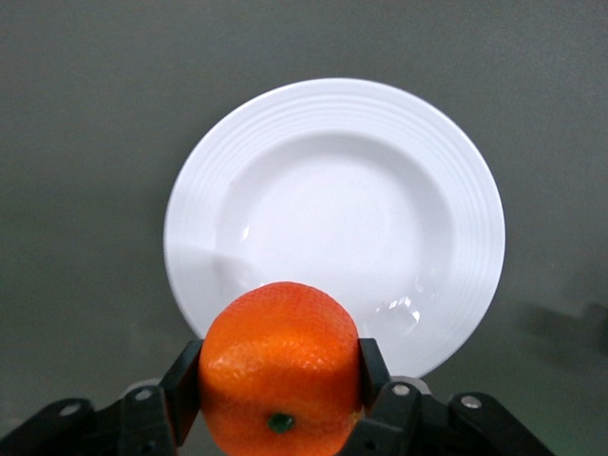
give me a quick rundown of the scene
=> A black two-finger gripper is holding an orange citrus fruit with a small green stem spot. Behind it is an empty white round dish with a ridged rim, sitting on a plain grey-green surface.
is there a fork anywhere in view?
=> No, there's no fork in view.
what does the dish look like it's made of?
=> It looks like glazed ceramic or porcelain.
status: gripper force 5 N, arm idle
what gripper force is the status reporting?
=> 5 N
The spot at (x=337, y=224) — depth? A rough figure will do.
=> ~260 mm
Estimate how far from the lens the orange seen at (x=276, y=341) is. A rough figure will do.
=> ~132 mm
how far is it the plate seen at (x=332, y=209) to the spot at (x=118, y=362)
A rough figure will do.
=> ~222 mm
